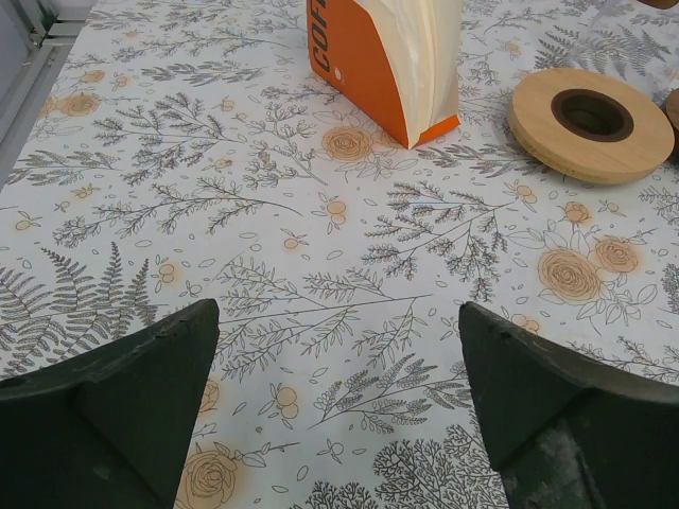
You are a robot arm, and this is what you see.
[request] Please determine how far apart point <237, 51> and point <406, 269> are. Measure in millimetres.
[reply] My estimate is 274 millimeters.
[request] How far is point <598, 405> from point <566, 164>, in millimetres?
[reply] About 263 millimeters.
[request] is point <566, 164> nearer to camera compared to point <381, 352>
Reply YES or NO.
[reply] NO
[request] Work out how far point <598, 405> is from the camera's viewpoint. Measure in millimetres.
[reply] About 69 millimeters from the camera.
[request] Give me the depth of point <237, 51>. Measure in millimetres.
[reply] Around 385 millimeters.
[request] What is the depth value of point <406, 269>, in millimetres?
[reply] Looks like 262 millimeters.
